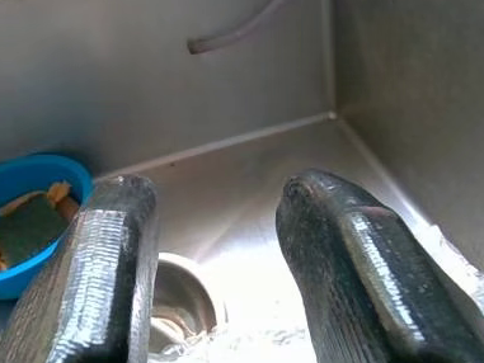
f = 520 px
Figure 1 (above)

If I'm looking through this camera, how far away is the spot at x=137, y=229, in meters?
0.071 metres
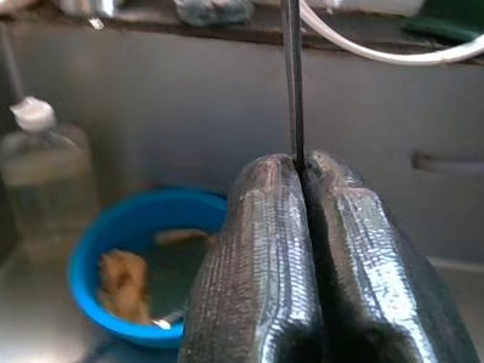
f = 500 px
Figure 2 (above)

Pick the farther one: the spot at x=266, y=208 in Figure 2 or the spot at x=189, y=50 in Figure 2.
The spot at x=189, y=50 in Figure 2
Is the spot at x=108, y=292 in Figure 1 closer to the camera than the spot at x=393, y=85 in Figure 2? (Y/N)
Y
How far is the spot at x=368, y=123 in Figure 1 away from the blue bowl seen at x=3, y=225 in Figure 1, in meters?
0.362 metres
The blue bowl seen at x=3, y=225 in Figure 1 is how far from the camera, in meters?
0.468 metres
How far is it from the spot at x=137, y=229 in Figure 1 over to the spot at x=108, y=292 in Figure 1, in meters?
0.013 metres
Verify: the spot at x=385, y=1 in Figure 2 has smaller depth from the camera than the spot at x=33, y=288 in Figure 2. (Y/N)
Y
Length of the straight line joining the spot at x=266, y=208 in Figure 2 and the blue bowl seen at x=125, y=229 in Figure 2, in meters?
0.412 metres
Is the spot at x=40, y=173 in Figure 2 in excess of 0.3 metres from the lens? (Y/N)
Y
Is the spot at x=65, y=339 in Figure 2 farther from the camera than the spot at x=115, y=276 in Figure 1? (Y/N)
Y
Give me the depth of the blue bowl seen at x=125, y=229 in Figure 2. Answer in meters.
0.466 metres
